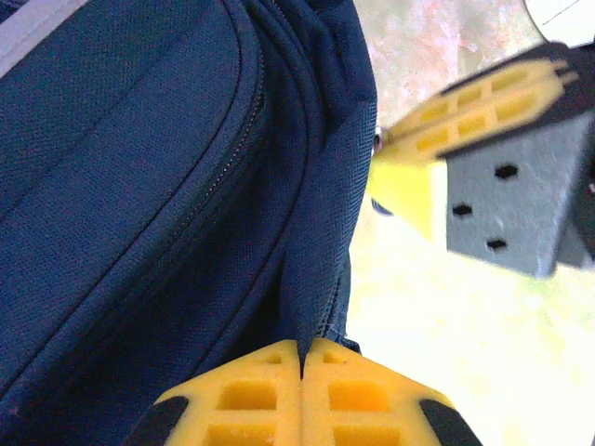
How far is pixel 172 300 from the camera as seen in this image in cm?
11.3

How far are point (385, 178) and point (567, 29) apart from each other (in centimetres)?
39.8

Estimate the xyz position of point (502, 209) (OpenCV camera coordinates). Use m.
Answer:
(0.060, -0.004, 0.106)

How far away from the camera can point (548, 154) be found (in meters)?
0.091

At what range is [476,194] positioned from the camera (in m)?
0.105

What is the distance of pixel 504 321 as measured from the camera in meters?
0.280

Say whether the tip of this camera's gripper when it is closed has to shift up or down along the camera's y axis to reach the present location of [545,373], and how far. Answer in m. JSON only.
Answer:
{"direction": "down", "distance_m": 0.090}

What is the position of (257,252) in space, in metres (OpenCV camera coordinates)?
(-0.013, 0.009, 0.117)

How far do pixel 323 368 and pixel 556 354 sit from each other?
314 mm

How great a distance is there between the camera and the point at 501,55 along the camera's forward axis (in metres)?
0.348

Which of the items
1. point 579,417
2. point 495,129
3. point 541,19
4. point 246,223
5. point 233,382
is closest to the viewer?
point 233,382

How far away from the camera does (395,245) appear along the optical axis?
0.253 metres

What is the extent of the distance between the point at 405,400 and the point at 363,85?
0.095 metres

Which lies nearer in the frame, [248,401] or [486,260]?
[248,401]

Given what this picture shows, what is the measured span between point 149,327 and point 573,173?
0.125 metres

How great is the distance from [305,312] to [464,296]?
8.54 inches

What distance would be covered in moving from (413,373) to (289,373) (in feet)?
0.643

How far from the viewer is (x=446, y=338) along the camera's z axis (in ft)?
0.833

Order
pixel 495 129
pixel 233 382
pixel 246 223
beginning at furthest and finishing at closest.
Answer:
pixel 246 223 → pixel 495 129 → pixel 233 382

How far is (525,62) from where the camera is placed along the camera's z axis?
11.6cm

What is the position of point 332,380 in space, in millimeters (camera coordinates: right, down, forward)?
(7, 30, 70)

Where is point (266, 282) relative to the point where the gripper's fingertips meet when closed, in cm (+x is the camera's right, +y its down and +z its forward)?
(-1.1, -1.1, 1.8)

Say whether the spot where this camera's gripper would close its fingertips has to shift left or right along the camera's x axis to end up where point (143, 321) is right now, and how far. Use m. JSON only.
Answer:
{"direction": "left", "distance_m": 0.048}

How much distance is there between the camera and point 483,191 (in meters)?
0.104

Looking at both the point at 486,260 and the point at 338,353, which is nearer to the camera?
the point at 338,353

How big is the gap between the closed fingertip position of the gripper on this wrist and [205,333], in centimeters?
3.3

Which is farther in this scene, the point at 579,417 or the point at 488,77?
the point at 579,417
